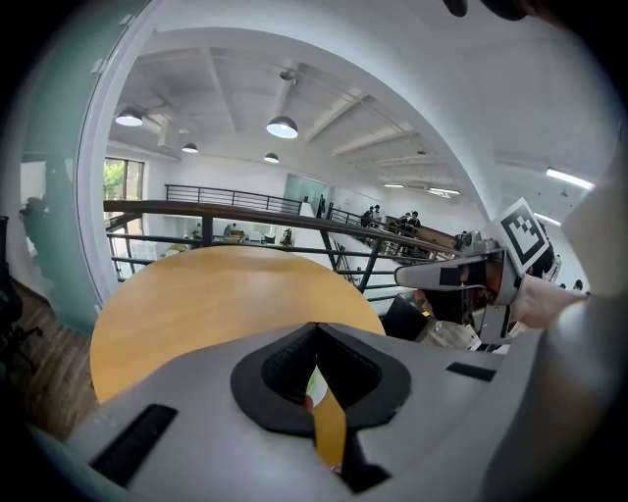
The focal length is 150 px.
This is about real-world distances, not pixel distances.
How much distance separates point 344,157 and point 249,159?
455.2 centimetres

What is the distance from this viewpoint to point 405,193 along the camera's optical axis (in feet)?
21.326

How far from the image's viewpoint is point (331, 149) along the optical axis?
6.260 metres

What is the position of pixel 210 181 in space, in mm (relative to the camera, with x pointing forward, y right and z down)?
(5361, -4474, -2882)

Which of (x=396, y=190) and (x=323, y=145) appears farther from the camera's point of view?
(x=396, y=190)

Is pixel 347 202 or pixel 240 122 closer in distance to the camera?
pixel 240 122

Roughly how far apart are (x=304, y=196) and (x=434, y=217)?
6220mm

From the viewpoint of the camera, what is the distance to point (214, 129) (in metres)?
4.216

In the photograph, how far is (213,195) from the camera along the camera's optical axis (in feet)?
18.426

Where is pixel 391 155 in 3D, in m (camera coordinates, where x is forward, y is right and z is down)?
(4.813, 3.020, -3.610)

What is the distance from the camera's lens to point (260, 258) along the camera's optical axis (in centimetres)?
77.1

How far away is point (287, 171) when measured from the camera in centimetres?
657.6

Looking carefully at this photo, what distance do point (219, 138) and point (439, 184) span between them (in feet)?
29.953

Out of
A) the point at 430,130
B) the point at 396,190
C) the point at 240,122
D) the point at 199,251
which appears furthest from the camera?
the point at 396,190

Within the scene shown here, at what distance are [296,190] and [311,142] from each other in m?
2.400

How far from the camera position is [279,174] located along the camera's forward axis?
6.495 m

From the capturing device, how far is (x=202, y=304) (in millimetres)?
382
